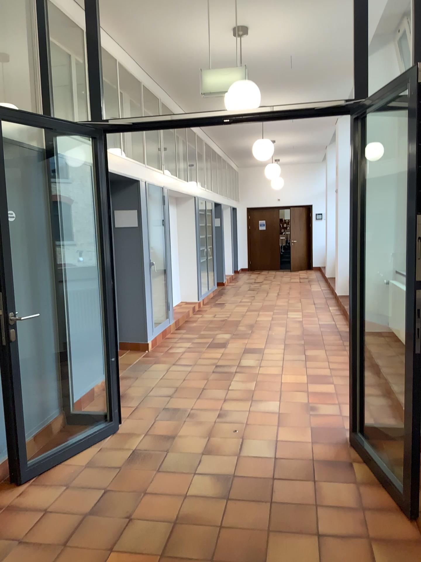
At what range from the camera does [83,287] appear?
416cm

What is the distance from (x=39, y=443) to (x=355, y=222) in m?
2.69

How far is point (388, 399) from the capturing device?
158 inches

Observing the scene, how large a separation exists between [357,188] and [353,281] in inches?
24.4

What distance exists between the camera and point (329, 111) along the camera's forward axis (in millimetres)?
3152

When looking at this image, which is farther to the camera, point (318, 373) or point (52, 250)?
point (318, 373)

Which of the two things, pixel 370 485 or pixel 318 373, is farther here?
pixel 318 373

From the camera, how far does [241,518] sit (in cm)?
247

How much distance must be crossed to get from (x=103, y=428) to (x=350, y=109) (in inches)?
112

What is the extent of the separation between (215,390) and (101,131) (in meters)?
2.47

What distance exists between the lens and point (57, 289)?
3686mm

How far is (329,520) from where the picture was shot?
96.0 inches

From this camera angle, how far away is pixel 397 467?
110 inches

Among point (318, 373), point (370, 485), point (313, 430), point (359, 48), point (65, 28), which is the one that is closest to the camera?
point (370, 485)

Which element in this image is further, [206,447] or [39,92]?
[39,92]

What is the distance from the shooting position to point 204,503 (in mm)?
2613

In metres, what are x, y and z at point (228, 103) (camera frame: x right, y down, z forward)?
(0.13, -1.22, 3.31)

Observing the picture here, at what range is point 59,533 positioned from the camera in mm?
2400

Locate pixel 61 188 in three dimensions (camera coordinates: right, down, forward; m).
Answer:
(-1.19, -0.69, 3.75)

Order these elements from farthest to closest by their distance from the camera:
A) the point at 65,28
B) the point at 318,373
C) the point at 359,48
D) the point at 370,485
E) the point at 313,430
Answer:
1. the point at 318,373
2. the point at 65,28
3. the point at 313,430
4. the point at 359,48
5. the point at 370,485

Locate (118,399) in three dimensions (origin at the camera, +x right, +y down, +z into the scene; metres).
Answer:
(-0.74, 1.01, 3.77)

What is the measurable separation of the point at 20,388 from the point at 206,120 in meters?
2.22

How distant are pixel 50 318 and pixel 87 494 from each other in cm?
138
